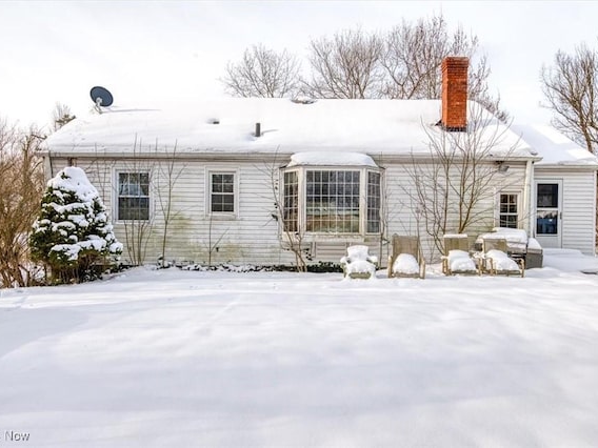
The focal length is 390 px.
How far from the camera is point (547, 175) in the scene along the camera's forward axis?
37.3ft

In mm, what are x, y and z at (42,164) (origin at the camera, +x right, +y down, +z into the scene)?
(-7013, -1630, 10769)

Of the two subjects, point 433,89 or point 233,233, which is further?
point 433,89

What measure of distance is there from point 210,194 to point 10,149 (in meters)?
5.23

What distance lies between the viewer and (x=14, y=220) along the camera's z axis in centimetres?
838

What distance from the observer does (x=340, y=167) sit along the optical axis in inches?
392

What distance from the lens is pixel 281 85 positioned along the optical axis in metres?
25.7

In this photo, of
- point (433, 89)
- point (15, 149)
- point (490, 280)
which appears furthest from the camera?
point (433, 89)

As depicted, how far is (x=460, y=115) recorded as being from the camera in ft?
37.3

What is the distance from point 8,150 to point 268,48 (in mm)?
19216

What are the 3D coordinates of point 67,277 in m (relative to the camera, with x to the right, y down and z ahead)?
(-4.88, 1.12, 8.30)

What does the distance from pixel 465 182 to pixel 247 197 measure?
605 centimetres

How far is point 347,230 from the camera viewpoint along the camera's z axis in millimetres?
10021

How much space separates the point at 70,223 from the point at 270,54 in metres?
21.3

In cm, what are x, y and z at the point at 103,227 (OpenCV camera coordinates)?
(-433, 8, 869)

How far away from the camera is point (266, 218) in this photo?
1090cm

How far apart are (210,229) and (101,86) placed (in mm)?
6493

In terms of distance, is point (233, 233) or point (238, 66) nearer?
point (233, 233)

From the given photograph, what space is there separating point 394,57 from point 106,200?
1998cm

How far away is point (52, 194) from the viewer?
26.5 feet

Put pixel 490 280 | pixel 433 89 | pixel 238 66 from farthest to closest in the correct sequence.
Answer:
pixel 238 66 → pixel 433 89 → pixel 490 280

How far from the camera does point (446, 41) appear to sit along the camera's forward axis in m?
22.3
